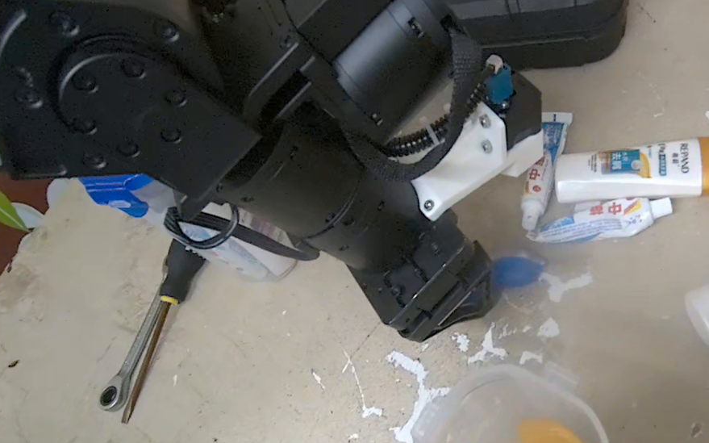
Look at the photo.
Prompt: At what distance from the camera does the spot at [549, 104] appear (m)? Round it. Tell me briefly.
Response: The depth is 0.45 meters.

Prompt: Please identify which of the spot at [213, 429] and the spot at [441, 227] is nearest the camera. Tell me briefly.
Response: The spot at [441, 227] is nearer.

Prompt: the depth at the spot at [273, 219] (m)? Round it. Tell me briefly.
Response: The spot at [273, 219] sits about 0.26 meters away.

Prompt: How far back from the lens is the spot at [84, 257] (m)? Round it. Tell me briefly.
Response: 0.62 meters from the camera.

Prompt: For this image, determine the depth of the spot at [314, 415]. Answer in m. Round it. Tell me briefly.
Response: Somewhere near 0.41 meters.

Prompt: What's the depth of the spot at [254, 341] in this frame (m)? Round it. Tell me briefly.
Response: Roughly 0.47 meters from the viewpoint.

Prompt: The spot at [213, 429] from the spot at [84, 257], distance (m)? Round it. Tell me briefly.
Response: Estimated: 0.26 meters.

Prompt: If you stretched a string from the spot at [441, 227] straight to the spot at [254, 341], how long would it be (m)? Round it. Tell me briefly.
Response: ~0.23 meters

